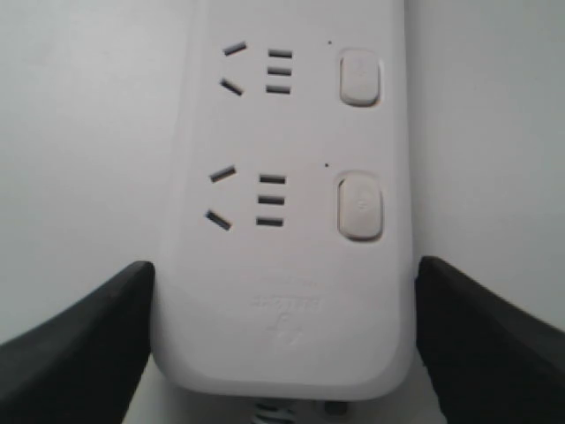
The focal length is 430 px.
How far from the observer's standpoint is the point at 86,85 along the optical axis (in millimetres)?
158

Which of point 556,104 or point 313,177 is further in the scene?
point 556,104

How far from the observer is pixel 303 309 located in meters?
0.109

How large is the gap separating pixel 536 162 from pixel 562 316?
0.180ft

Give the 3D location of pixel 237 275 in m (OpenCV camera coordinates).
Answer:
(-0.011, 0.021, 0.110)

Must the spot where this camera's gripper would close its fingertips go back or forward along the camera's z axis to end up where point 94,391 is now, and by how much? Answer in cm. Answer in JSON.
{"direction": "back", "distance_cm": 3.5}

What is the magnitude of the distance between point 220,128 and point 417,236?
0.078 m

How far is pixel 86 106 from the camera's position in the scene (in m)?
0.156

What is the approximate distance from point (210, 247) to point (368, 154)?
0.052 meters

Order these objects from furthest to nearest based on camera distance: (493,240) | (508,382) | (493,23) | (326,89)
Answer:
(493,23) → (493,240) → (326,89) → (508,382)

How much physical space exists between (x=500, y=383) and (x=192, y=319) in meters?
0.067

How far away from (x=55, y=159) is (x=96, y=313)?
0.269ft

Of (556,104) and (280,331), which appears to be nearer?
(280,331)

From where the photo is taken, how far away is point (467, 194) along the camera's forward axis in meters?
0.156

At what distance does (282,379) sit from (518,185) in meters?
0.112

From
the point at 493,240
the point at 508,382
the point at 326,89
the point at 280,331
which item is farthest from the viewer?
the point at 493,240

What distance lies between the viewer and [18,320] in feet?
0.444

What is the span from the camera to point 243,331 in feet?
0.349

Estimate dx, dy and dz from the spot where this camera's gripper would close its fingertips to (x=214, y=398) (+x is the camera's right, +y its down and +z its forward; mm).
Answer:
(-22, 30, 11)

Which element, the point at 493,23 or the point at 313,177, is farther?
the point at 493,23

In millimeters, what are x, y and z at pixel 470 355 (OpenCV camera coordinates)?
(40, 34, 92)

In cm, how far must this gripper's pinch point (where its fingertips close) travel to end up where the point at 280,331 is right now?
1.3

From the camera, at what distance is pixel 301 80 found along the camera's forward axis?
129 millimetres

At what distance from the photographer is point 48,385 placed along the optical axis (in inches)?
2.66

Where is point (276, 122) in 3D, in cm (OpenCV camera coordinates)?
(-0.1, -2.0, 12.4)

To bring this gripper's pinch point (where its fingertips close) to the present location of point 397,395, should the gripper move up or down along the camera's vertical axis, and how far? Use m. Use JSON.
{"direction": "down", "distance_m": 0.031}

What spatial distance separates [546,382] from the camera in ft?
0.217
